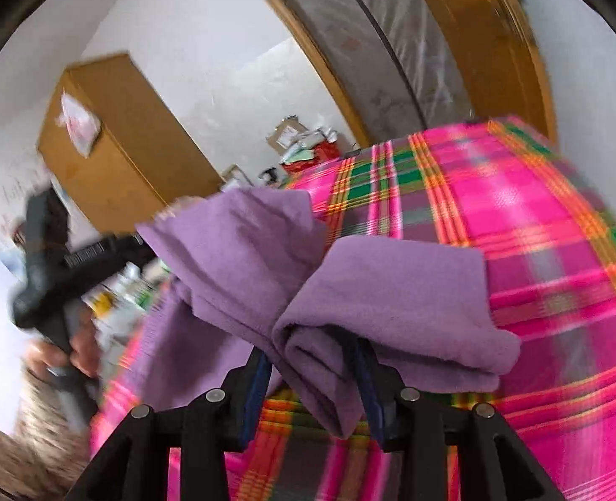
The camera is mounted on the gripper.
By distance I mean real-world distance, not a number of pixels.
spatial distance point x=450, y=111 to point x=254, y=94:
1.30 meters
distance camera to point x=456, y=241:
0.21 meters
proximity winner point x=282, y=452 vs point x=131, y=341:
point x=282, y=452
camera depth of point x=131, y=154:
1.12 meters
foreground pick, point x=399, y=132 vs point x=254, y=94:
point x=254, y=94
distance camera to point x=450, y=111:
1.40 meters
